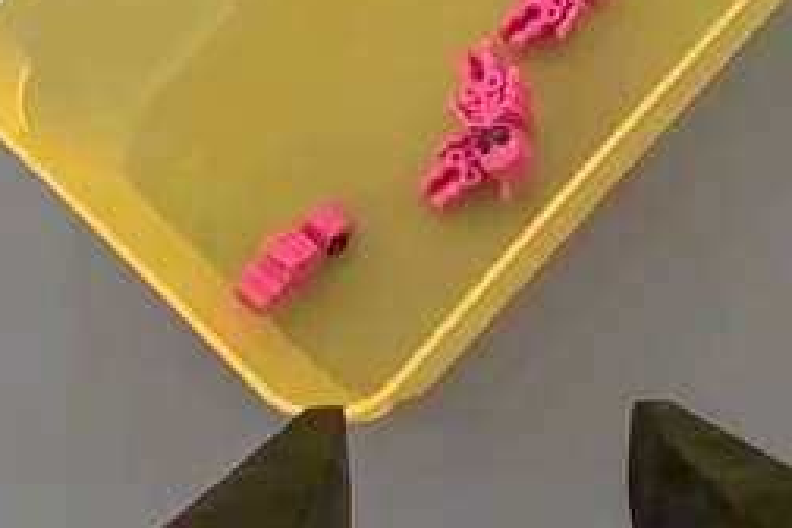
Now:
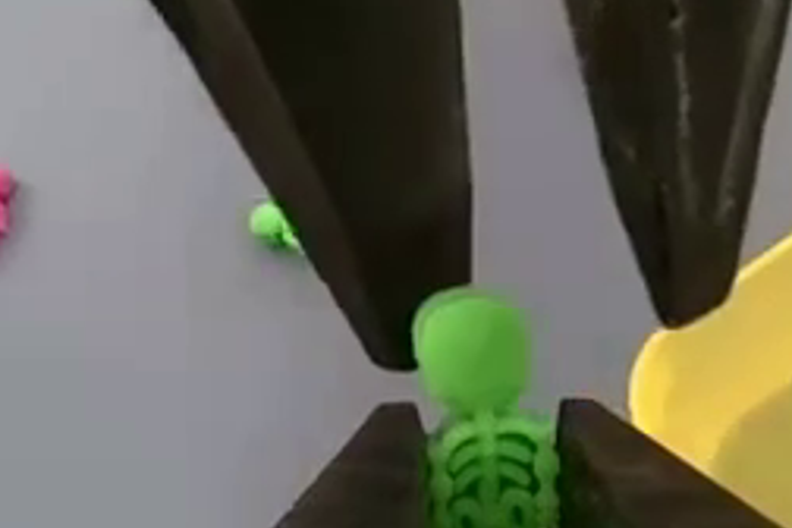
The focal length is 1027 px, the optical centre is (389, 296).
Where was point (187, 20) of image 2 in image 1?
moved
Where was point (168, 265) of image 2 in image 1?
out of view
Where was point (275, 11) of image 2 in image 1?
moved
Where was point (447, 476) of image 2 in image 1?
moved
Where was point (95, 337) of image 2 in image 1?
out of view
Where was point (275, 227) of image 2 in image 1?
out of view
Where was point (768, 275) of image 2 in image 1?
out of view
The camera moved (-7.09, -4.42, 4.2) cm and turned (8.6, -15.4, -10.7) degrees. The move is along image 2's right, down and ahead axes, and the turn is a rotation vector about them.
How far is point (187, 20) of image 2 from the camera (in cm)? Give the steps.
Match in image 1: it moved, so can't triangulate
Estimated depth ≈ 10.6 cm
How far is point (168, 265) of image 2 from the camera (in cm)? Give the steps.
Match in image 1: out of view, so can't triangulate
Estimated depth ≈ 34.5 cm
